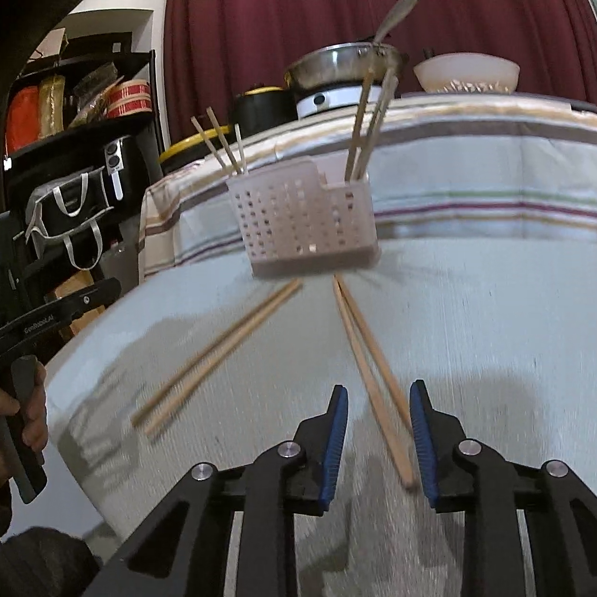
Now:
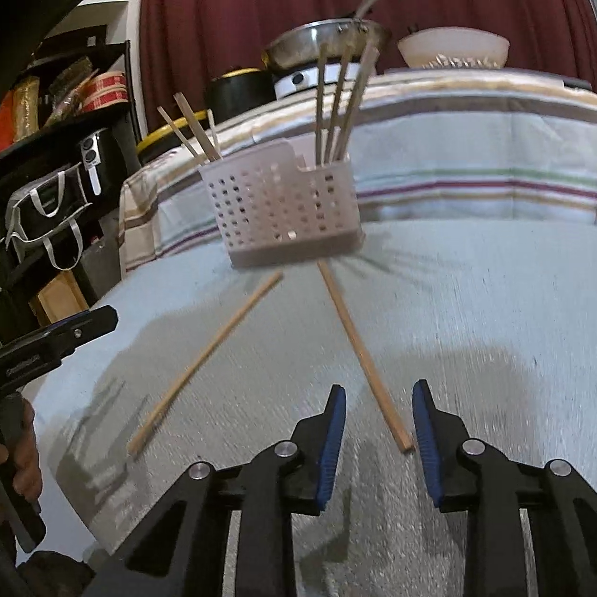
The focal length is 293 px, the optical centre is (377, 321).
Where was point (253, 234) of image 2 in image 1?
[275, 246]
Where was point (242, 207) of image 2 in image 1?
[266, 219]
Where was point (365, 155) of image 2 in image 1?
[382, 176]
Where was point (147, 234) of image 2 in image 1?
[168, 242]
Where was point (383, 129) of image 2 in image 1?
[399, 151]
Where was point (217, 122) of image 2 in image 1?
[243, 136]
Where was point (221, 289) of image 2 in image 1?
[243, 295]
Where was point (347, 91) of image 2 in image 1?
[369, 113]
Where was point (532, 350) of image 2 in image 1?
[532, 354]
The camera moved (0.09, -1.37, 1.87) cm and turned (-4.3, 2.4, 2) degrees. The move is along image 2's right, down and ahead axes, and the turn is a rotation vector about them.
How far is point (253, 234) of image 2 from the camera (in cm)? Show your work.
Same point in image 1: (275, 246)
Lens distortion: too large to triangulate
Depth by eye ≈ 32.5 cm
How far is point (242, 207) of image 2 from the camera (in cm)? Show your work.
Same point in image 1: (266, 219)
Lens distortion: too large to triangulate
Depth by eye ≈ 30.5 cm
